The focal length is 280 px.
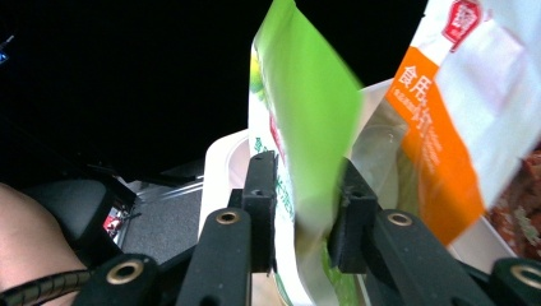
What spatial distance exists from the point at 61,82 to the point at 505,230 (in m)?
1.11

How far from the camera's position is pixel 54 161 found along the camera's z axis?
3.382 feet

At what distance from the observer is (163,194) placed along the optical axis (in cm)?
129.0

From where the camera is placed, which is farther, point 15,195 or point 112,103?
point 112,103

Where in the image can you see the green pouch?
(306,128)

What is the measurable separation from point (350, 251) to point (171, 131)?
3.354 ft

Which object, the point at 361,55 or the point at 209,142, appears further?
the point at 209,142

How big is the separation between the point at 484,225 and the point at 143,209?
4.319 feet

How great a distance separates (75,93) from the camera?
2.978 ft

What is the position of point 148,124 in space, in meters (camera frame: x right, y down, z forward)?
(-0.436, -0.102, 0.993)

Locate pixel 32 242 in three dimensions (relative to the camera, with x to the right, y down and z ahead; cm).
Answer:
(-20.6, 7.8, 23.9)

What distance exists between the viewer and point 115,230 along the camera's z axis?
122.2 cm

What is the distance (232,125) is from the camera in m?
1.00

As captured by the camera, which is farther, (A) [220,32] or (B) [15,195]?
(A) [220,32]

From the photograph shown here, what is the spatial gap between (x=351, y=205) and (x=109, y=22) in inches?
35.78

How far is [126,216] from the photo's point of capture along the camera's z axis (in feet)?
4.17

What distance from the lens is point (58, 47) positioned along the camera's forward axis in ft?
2.64

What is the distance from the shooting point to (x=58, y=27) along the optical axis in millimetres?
767
